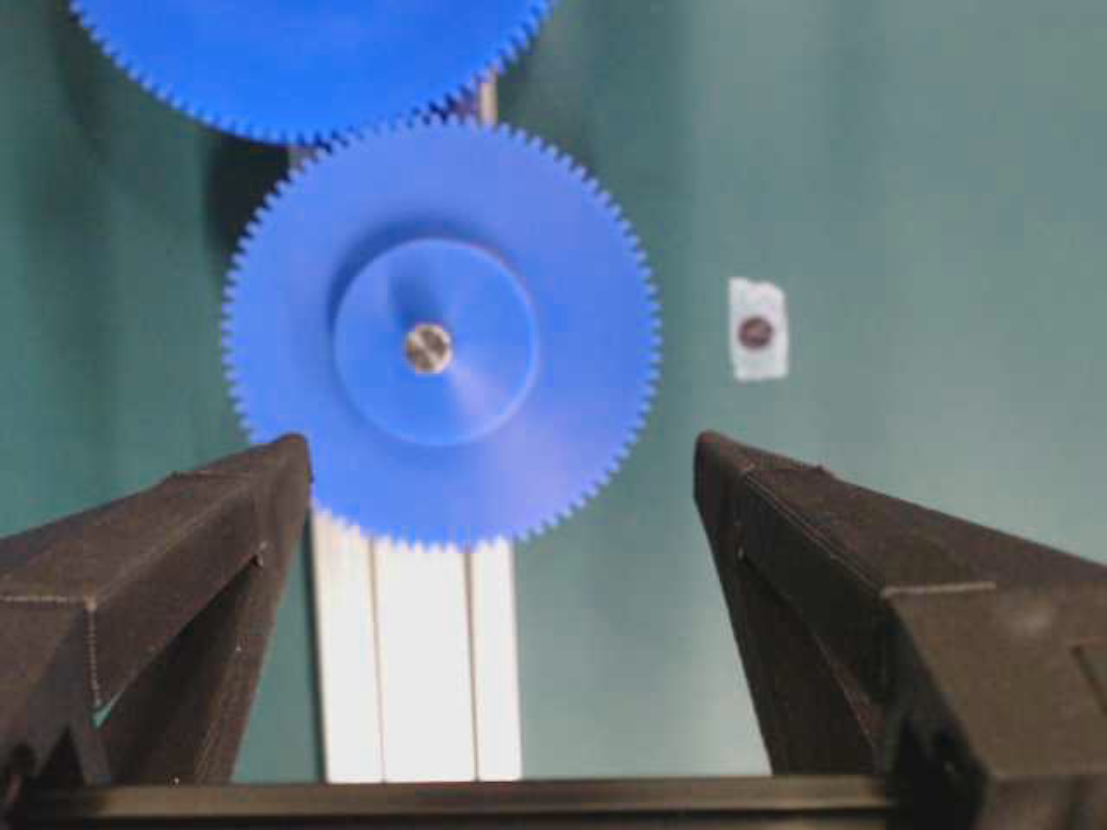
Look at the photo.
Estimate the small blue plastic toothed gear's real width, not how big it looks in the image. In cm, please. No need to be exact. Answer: approx. 12 cm
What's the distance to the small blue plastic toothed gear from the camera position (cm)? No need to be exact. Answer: approx. 28 cm
